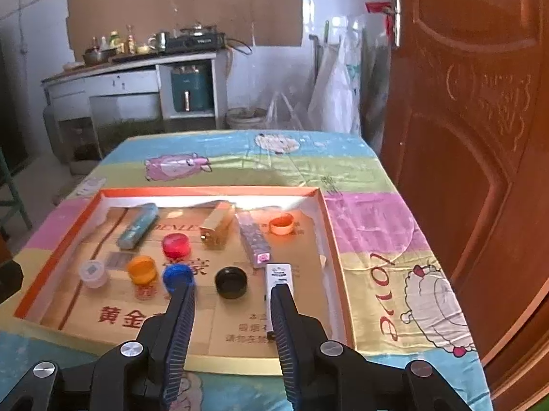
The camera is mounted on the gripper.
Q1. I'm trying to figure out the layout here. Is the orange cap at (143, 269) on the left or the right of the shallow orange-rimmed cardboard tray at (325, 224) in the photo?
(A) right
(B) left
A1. B

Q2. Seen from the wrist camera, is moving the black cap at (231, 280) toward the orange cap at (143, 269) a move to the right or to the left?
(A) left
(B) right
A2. A

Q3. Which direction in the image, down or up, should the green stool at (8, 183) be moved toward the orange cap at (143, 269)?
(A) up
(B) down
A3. B

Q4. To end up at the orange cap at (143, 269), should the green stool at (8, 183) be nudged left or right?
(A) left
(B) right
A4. B

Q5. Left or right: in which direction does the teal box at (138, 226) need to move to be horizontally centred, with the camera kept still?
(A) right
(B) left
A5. A

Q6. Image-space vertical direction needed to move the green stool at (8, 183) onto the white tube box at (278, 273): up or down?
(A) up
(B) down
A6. B

